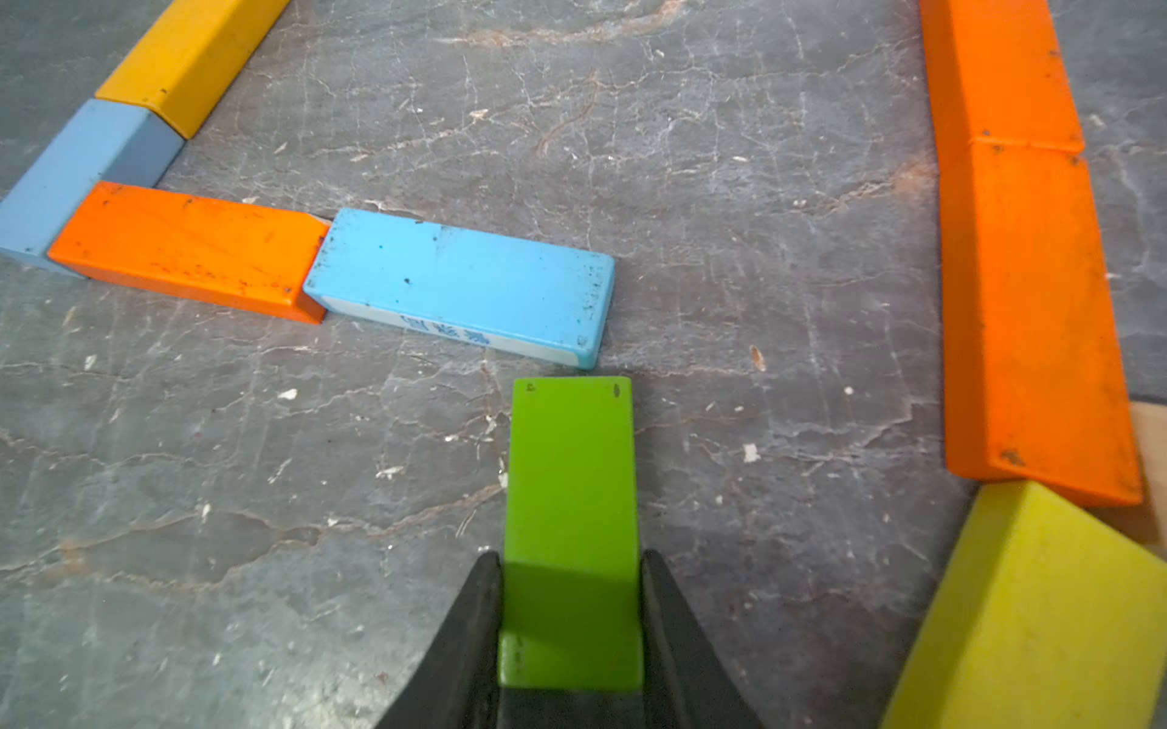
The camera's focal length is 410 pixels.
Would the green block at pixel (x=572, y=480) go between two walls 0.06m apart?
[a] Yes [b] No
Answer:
a
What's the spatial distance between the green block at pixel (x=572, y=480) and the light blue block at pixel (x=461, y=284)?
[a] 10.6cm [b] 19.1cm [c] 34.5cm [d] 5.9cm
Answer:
d
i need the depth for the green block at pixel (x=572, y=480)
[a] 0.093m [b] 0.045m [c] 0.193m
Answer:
a
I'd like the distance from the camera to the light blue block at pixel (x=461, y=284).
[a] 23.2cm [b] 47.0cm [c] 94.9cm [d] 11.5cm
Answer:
d
